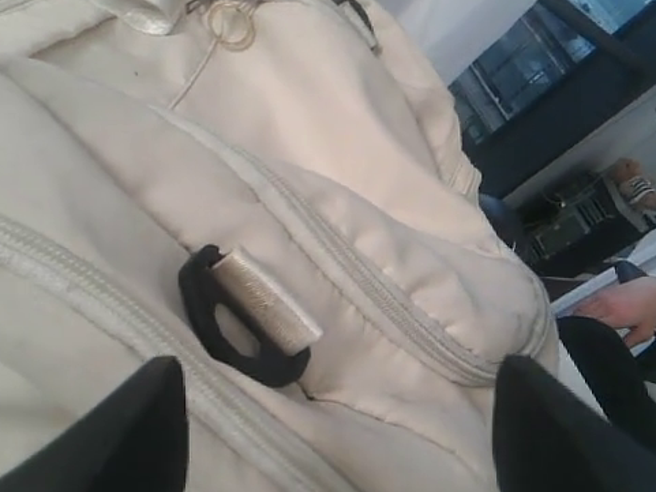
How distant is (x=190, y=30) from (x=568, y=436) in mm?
425

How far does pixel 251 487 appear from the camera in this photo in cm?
17.3

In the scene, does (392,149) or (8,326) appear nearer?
(8,326)

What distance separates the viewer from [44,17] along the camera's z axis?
39.1cm

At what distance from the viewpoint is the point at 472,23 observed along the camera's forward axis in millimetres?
898

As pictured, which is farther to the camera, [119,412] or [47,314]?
[47,314]

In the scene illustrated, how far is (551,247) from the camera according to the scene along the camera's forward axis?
2461 millimetres

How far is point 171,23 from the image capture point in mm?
444

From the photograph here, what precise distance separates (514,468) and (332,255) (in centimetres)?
12.7

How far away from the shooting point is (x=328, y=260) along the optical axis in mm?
228

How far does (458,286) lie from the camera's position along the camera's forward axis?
10.13 inches

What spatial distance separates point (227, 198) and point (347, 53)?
0.810 feet

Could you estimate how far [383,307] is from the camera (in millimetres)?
236

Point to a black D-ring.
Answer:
(240, 323)

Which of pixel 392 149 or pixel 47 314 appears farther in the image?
pixel 392 149

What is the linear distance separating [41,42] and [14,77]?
0.223m

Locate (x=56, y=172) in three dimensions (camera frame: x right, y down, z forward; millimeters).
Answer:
(-69, -19, 171)

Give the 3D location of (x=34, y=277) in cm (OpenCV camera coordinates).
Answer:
(-6.7, 0.7, 15.6)
